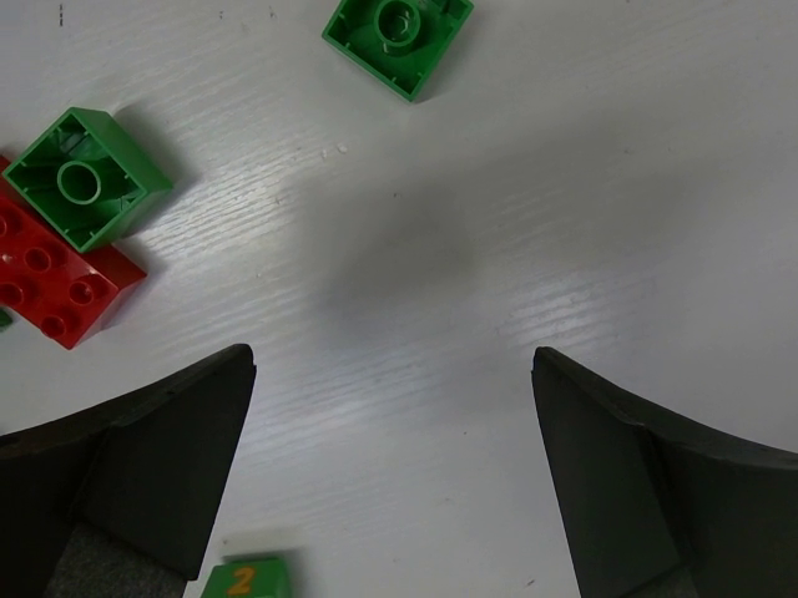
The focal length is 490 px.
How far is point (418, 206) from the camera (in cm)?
17.5
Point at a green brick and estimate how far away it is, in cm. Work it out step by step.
Location: (87, 177)
Endpoints: (45, 218), (130, 139)
Size in pixels = √((130 - 45)² + (218 - 139)²) = 116 px
Physical size ≈ 3.6 cm
Distance = focal length × physical size / size in pixels = 490 × 3.6 / 116 = 15.2 cm
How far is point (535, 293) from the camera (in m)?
0.186
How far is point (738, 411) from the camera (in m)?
0.204
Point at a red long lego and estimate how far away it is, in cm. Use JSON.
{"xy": [62, 289], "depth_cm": 16.2}
